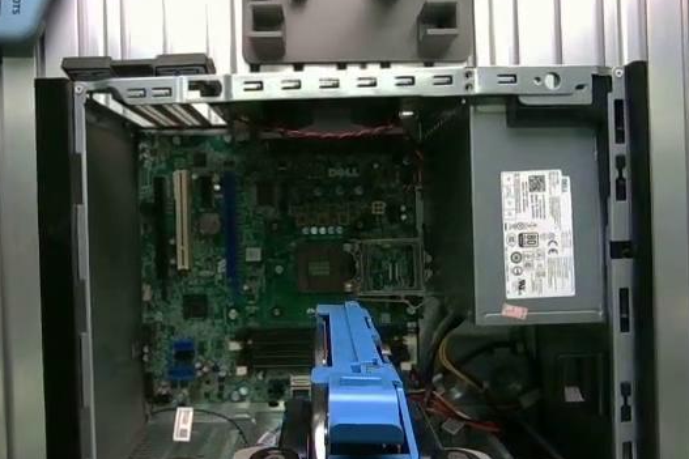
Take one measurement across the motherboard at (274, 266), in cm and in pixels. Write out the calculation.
Real size ≈ 24.7 cm
Edge pixels: (142, 269), (427, 264)
Size in pixels = √((427 - 142)² + (269 - 264)²) = 285 px
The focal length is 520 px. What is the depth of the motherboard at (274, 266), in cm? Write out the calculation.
Distance = focal length · real size / size in pixels = 520 · 24.7 / 285 = 45.1 cm
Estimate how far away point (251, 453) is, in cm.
11.3
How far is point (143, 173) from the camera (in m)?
0.456
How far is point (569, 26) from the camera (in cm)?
47.1
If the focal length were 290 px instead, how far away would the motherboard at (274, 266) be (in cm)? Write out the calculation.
Distance = focal length · real size / size in pixels = 290 · 24.7 / 285 = 25.1 cm
